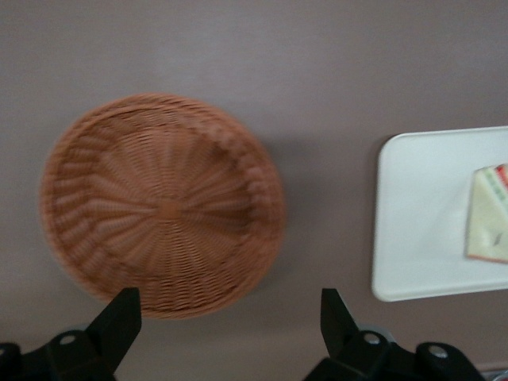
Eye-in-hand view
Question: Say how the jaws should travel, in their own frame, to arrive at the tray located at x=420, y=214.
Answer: right: 26.1 cm, down: 2.7 cm, forward: 29.5 cm

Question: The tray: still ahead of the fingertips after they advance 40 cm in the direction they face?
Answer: no

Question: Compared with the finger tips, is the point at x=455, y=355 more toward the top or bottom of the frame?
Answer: bottom

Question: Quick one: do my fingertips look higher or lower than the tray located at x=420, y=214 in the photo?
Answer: lower

